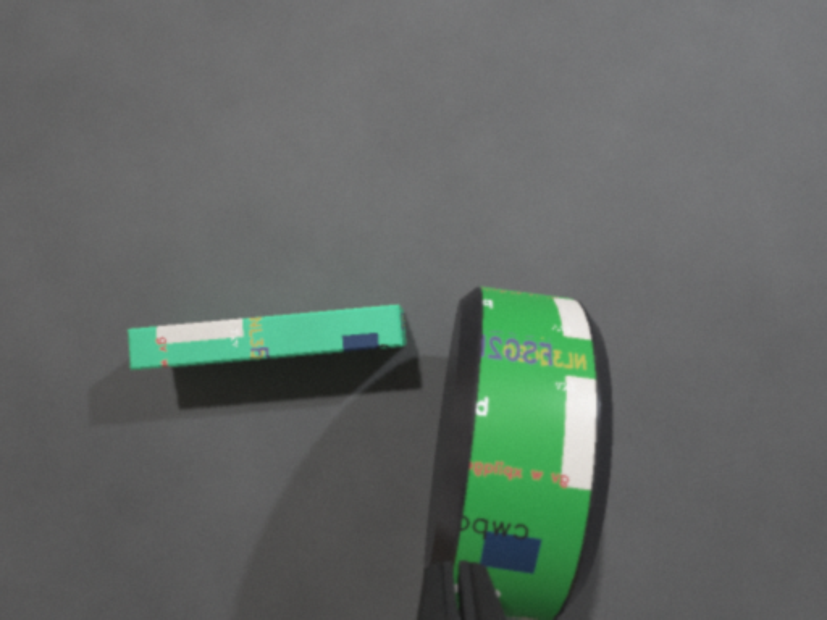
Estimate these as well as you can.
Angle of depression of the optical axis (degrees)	87°
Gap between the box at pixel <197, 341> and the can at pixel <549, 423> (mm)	15 millimeters
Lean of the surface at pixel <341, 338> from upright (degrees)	90°
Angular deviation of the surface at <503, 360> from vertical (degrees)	56°
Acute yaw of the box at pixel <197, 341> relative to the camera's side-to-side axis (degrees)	5°
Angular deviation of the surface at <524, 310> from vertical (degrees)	31°
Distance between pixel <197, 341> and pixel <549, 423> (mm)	112 millimeters
